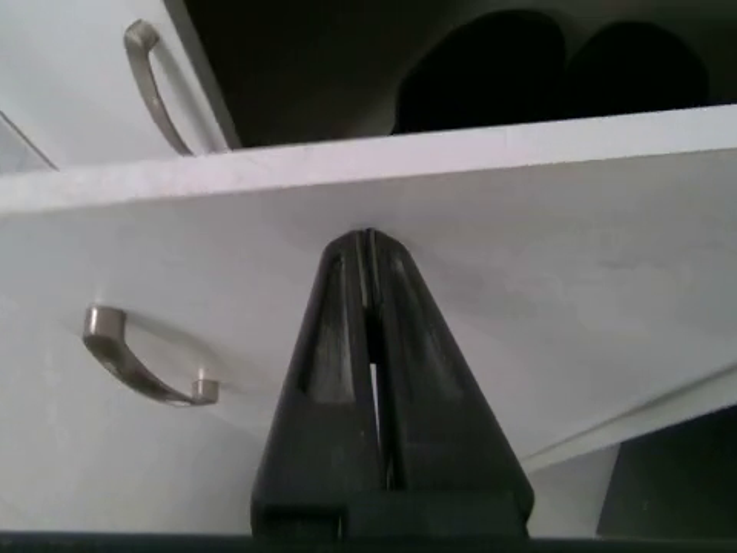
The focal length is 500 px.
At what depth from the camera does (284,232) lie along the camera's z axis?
0.486 feet

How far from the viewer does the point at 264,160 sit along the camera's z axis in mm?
131

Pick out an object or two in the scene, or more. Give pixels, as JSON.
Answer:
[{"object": "curved metal handle", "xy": [128, 367]}]

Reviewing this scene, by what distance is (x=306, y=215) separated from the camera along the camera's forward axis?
0.139 meters

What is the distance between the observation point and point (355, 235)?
14.0 centimetres

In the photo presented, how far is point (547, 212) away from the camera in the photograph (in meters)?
0.138

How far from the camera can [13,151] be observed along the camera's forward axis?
1.145 meters
